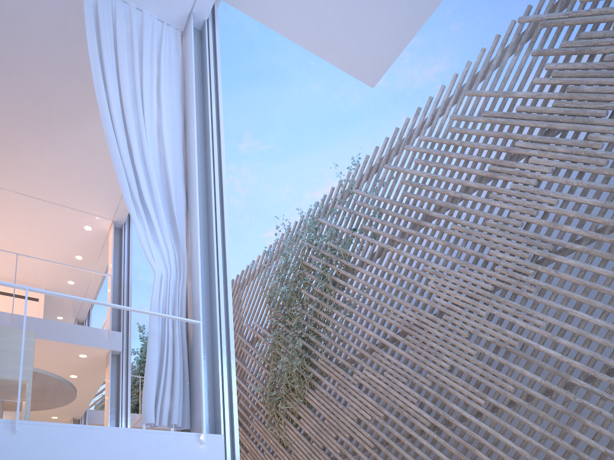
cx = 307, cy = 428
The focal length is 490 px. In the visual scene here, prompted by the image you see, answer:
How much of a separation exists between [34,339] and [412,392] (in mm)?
2393

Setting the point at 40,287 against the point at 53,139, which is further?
the point at 40,287

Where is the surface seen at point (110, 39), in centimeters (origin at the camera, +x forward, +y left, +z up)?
(245, 98, 193)

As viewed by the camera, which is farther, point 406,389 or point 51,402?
point 406,389

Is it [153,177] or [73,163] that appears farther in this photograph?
[73,163]

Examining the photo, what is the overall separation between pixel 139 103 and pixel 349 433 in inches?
99.2

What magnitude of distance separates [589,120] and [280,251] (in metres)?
3.01

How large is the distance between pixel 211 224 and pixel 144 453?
1.18 metres

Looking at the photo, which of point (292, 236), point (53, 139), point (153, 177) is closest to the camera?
point (153, 177)

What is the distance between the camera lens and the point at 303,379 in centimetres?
458

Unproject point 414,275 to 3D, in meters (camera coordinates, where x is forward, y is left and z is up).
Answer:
(3.68, -0.80, 1.14)

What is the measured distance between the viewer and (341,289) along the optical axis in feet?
14.1

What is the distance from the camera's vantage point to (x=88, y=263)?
464 cm

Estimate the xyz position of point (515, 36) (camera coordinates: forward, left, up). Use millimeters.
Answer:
(3209, -1355, 2548)

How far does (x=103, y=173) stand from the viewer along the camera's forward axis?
3.64 m

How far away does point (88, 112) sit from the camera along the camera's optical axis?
124 inches

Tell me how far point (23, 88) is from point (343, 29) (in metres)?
1.96

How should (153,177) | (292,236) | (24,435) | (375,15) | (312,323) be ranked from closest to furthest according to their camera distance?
(24,435), (153,177), (375,15), (312,323), (292,236)

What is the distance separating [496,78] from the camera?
10.8 feet

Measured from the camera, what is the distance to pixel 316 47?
3089 mm

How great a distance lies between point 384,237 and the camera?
3.95 meters

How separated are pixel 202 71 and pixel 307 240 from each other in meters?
2.17

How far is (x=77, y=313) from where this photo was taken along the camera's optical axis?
5.49 meters
